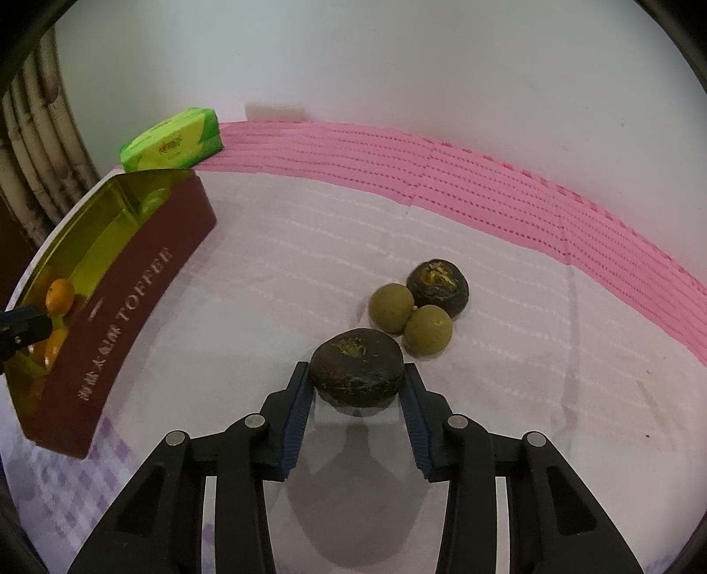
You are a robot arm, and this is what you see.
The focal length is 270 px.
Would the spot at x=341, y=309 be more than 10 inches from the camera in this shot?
no
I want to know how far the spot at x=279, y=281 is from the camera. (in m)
about 0.167 meters
